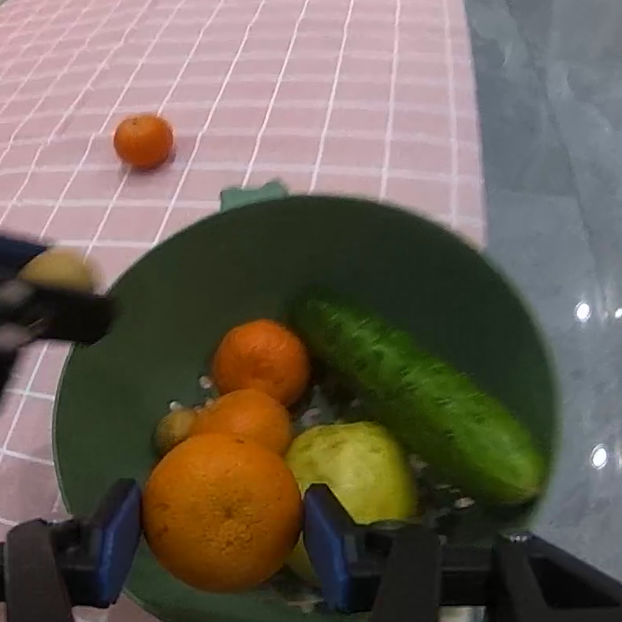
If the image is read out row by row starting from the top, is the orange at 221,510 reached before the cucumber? no
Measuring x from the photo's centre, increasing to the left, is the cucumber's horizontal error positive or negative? negative
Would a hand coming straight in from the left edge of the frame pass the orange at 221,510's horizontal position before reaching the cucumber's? yes
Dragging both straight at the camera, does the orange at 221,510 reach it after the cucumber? no
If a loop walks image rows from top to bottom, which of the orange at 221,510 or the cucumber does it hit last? the orange
